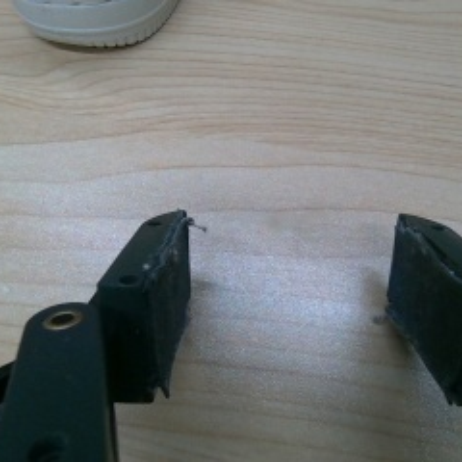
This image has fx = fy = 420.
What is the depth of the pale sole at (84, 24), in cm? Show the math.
True span: about 4.8 cm
Edges: (27, 24), (162, 24)
Span in the image = 162 - 27 = 135 px
Distance = focal length * true span / span in the image = 420 * 4.8 / 135 = 14.9 cm
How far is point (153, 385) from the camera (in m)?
0.072
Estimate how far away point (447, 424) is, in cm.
9.5
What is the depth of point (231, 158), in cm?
13.1
